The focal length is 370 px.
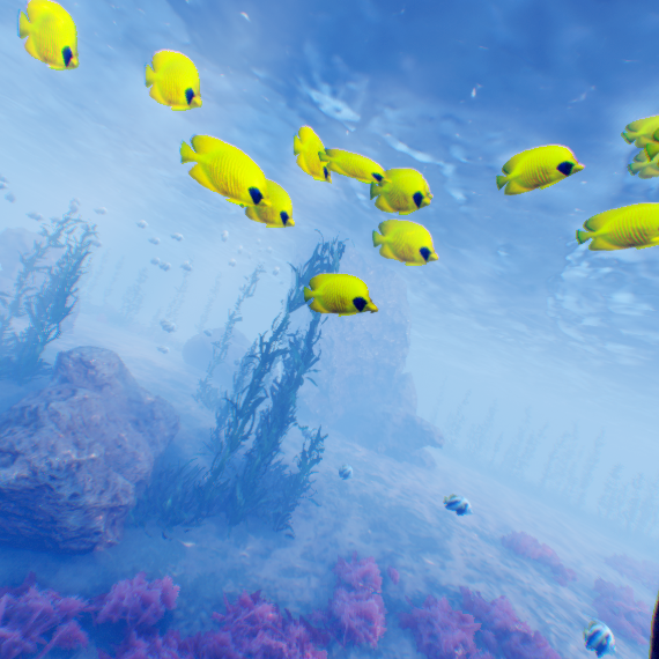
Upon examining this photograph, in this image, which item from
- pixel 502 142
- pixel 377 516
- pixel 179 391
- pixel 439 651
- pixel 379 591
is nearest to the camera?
pixel 439 651

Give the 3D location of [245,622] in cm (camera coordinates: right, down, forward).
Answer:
(-159, 561, 708)

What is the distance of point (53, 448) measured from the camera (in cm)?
769

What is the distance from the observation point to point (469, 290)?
1032 inches

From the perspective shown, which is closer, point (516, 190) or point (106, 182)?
point (516, 190)

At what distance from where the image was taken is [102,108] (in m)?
21.6

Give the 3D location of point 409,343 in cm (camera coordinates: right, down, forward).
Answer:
(1420, 251, 6452)

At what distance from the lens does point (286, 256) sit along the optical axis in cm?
3839

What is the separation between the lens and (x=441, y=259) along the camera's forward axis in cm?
2289

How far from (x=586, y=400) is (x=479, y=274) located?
3892 centimetres

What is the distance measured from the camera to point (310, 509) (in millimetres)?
12566

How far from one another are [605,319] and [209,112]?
24.2 metres

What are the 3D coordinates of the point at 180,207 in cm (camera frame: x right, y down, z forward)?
(-1443, -1192, 3650)

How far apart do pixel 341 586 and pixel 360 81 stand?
14.6 meters

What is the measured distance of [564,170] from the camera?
2658 millimetres

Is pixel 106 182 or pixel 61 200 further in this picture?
pixel 61 200

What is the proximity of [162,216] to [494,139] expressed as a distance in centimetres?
4167

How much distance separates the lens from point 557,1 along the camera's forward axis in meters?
7.54

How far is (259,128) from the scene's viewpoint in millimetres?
16888

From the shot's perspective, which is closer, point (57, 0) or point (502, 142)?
point (502, 142)

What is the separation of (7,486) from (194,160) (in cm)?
755

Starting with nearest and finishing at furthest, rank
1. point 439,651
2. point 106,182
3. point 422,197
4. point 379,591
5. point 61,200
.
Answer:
1. point 422,197
2. point 439,651
3. point 379,591
4. point 106,182
5. point 61,200

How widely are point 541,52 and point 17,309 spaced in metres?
17.5
